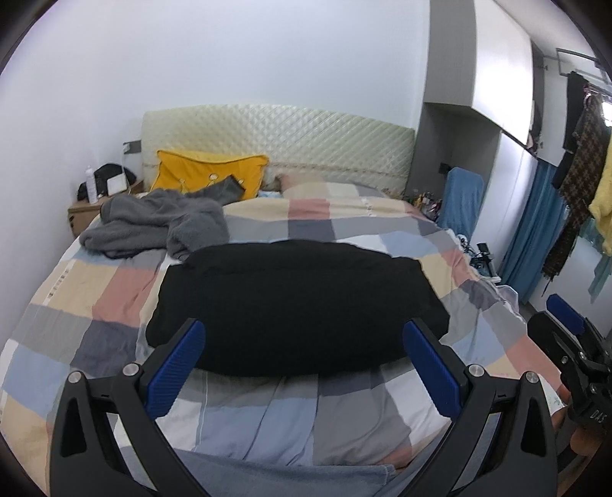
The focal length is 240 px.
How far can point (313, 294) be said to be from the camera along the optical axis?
35.6cm

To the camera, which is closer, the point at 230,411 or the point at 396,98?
the point at 230,411

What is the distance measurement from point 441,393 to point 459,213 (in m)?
1.452

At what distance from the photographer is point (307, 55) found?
1.035m

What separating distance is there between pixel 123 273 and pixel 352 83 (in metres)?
1.521

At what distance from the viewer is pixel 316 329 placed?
13.15 inches

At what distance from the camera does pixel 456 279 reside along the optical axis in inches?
27.63

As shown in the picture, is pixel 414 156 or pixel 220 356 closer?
pixel 220 356

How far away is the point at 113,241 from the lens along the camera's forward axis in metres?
0.599

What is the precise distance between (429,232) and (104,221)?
4.706 feet

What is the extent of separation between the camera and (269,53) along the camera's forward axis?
1001 mm

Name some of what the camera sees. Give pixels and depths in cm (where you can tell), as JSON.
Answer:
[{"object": "checked cover", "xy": [318, 210], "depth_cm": 99.8}, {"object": "cream quilted headboard", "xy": [279, 142], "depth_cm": 122.9}, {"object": "yellow pillow", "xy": [207, 176], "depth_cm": 110.8}, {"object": "blue curtain", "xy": [536, 226]}, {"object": "folded black garment", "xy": [295, 306], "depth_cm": 34.0}, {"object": "wooden nightstand", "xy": [82, 214]}]

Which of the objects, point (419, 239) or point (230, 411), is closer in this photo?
point (230, 411)

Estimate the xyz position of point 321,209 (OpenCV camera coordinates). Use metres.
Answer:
(0.077, -0.186, 1.012)

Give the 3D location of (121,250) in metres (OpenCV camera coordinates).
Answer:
(-0.605, -0.006, 0.608)

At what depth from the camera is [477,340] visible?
1.545 ft

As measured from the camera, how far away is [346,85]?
1.165 meters

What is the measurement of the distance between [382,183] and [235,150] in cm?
94.4
